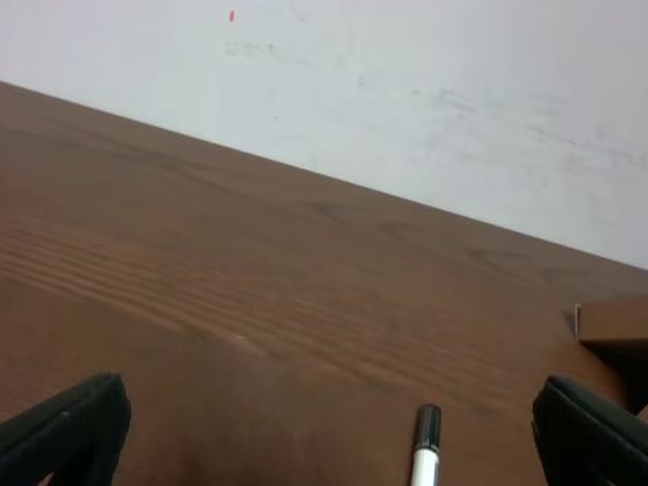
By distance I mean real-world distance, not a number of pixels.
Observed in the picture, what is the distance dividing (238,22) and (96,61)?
214 mm

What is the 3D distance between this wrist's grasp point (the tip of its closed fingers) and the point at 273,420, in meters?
0.206

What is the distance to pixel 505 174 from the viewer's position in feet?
1.922

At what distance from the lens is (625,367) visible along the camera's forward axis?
1.344 ft

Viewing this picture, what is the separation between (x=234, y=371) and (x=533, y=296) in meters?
0.354

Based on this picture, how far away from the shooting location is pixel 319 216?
1.725ft

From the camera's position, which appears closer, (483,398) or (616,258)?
(483,398)

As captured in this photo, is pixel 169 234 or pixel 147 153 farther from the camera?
pixel 147 153

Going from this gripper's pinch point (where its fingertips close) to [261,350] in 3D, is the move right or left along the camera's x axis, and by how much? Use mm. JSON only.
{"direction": "left", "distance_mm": 47}

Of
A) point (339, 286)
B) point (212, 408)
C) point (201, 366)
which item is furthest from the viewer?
point (339, 286)

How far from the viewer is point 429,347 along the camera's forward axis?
37.8 centimetres

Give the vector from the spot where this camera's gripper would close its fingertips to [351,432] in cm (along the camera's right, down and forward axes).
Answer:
(1.8, 9.1, 19.3)

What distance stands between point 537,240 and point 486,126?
0.607ft

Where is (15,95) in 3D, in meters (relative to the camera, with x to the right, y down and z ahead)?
(-0.426, -0.204, 0.602)

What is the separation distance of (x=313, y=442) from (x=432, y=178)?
423 mm

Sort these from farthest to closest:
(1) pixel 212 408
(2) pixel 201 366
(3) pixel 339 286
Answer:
(3) pixel 339 286, (2) pixel 201 366, (1) pixel 212 408

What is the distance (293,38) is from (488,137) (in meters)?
0.278

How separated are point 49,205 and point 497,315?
45.2 cm

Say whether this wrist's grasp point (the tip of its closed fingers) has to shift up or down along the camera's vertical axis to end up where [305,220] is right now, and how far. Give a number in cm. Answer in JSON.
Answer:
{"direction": "up", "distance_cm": 6.0}

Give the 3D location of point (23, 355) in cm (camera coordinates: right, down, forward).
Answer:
(-19.1, 7.2, 27.8)

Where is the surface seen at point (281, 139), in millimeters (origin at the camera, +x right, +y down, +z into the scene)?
(-59, -144, 613)

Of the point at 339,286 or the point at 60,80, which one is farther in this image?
the point at 60,80

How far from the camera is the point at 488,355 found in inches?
15.27

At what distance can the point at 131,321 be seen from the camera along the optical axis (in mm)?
322

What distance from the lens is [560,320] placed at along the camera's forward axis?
1.518 feet

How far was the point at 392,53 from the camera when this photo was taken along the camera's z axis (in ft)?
1.764

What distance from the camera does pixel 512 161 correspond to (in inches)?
22.70
